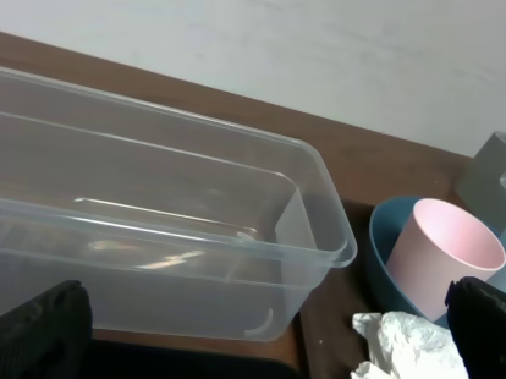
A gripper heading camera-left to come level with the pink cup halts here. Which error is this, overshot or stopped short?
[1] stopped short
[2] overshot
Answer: 2
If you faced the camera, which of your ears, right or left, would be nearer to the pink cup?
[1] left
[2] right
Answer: 1
